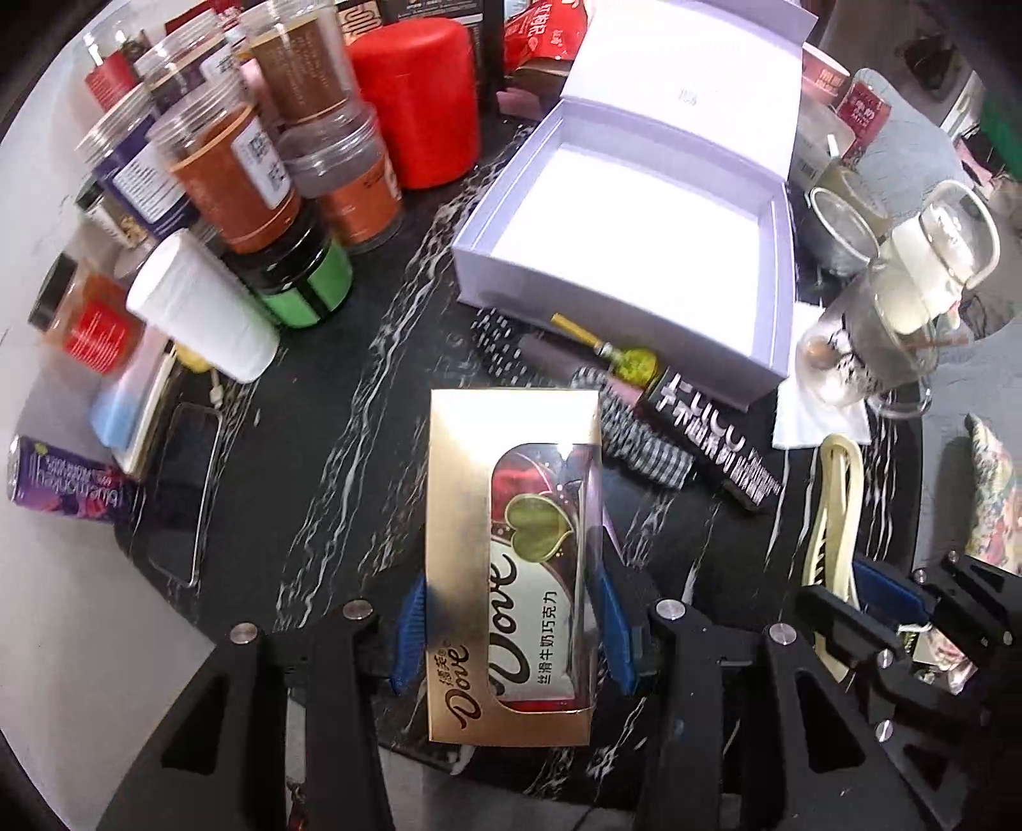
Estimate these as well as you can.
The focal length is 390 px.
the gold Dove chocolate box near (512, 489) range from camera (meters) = 0.09
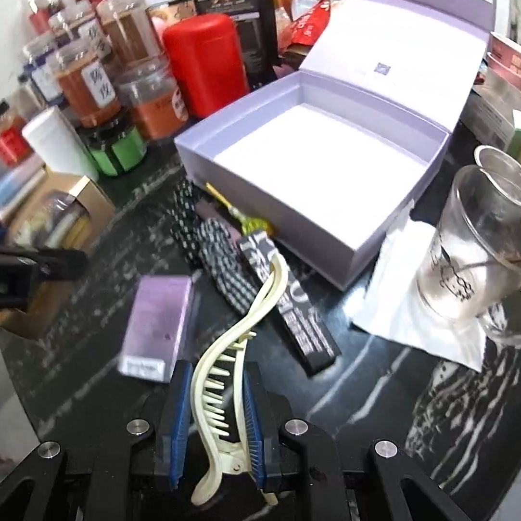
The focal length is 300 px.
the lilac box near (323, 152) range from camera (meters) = 0.31
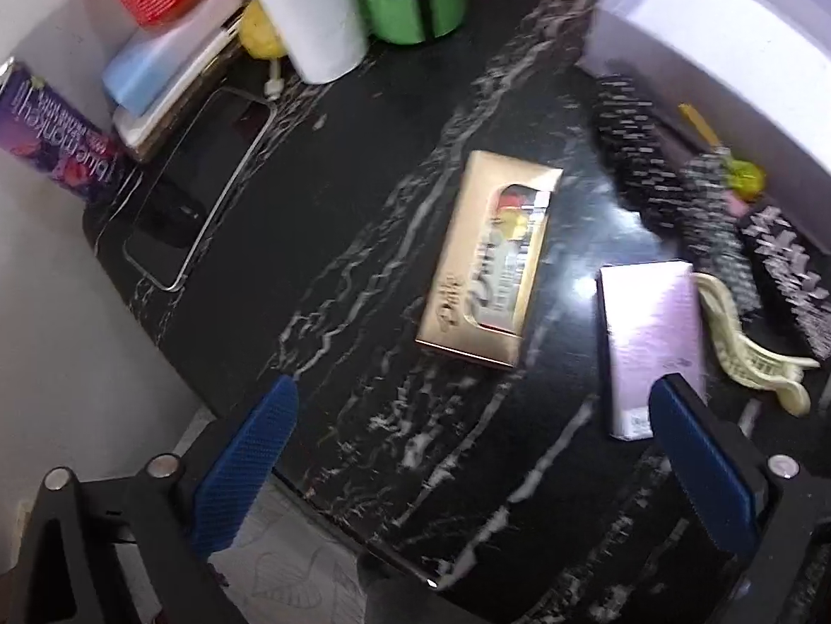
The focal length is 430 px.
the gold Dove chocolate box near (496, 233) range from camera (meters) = 0.20
